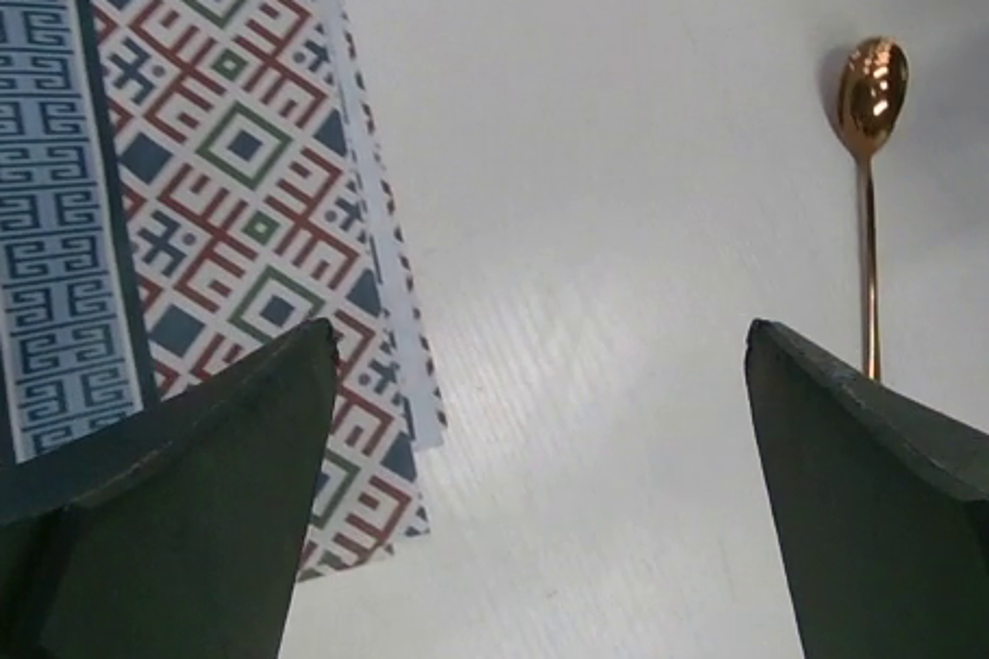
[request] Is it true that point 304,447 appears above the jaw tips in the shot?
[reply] no
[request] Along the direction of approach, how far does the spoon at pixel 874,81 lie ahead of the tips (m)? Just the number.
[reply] 0.226
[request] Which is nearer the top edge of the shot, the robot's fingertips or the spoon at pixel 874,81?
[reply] the spoon at pixel 874,81
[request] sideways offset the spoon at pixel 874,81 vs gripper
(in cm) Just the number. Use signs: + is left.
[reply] -15.2
